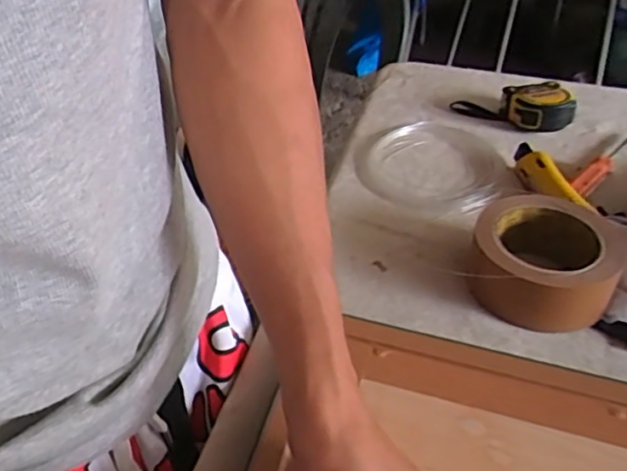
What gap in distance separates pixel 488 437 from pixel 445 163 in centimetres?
35.0

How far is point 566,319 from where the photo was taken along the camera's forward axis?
0.476 metres

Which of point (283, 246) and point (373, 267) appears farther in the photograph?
point (373, 267)

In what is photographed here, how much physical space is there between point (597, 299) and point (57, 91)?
1.296 ft

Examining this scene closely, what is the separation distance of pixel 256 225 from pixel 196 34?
0.104 metres

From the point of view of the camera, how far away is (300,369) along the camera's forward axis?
0.315 meters

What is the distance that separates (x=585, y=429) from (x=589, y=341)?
9.4 centimetres

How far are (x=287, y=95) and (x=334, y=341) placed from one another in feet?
0.417

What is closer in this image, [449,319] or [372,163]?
[449,319]

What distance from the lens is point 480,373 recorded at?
0.445 metres

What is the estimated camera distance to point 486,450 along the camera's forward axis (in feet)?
1.299

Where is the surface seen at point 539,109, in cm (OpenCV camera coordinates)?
(25.1, -14.2, 71.4)

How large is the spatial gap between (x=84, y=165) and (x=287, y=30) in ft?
0.467

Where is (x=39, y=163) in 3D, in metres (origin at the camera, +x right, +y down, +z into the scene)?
(-0.094, -0.025, 0.206)

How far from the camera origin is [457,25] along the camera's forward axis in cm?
261.6

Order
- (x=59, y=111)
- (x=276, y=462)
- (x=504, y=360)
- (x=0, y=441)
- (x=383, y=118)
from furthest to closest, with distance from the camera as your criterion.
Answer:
(x=383, y=118)
(x=504, y=360)
(x=276, y=462)
(x=0, y=441)
(x=59, y=111)

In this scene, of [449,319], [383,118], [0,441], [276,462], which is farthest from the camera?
[383,118]

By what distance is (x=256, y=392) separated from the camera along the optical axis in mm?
432

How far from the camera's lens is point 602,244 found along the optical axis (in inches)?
19.87

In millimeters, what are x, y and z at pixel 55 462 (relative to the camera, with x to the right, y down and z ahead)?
(-135, 118, 320)

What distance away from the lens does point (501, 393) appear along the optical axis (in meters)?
0.434

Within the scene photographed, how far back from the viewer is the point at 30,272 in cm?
25.0

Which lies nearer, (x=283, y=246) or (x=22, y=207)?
(x=22, y=207)
